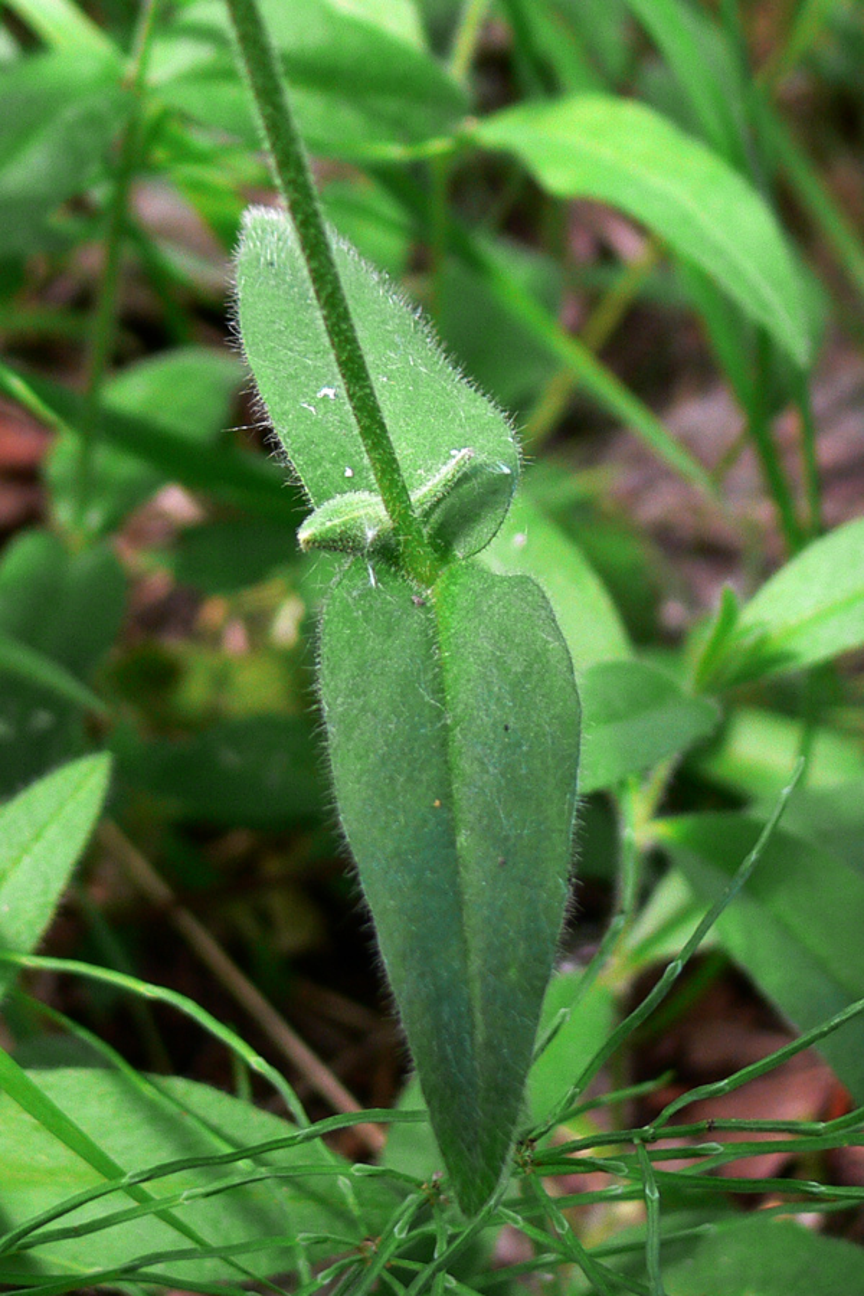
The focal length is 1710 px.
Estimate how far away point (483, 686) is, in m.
0.136
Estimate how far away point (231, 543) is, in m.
0.220
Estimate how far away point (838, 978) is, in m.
0.158
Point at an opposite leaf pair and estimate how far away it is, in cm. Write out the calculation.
Pixel: (432, 694)
Endpoints: (339, 248), (490, 1191)
Span in the image = sqrt((490 - 339)^2 + (1191 - 248)^2) = 955 px
Real span ≈ 7.5 cm
Distance from the camera = focal length * real span / span in the image = 1710 * 7.5 / 955 = 13.4 cm
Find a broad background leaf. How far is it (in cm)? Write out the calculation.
Pixel: (663, 196)
Endpoints: (527, 104), (807, 320)
Span in the image = sqrt((807 - 527)^2 + (320 - 104)^2) = 354 px
Real span ≈ 3.9 cm
Distance from the camera = focal length * real span / span in the image = 1710 * 3.9 / 354 = 18.8 cm
